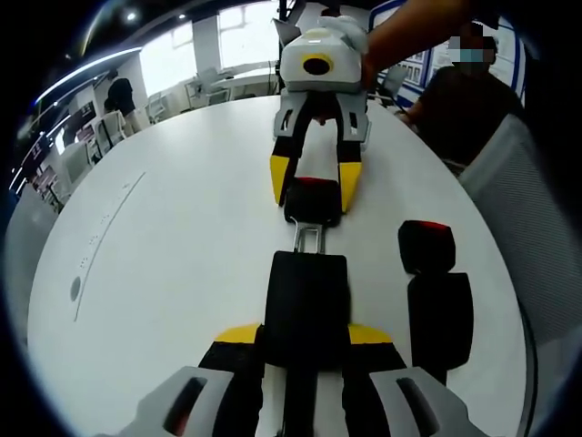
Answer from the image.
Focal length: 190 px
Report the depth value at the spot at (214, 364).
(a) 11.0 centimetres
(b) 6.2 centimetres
b
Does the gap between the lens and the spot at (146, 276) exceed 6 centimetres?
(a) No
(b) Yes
b
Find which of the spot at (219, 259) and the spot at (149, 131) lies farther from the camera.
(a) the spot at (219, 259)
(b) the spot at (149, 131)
b
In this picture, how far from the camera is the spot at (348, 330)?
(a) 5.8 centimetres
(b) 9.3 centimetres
b
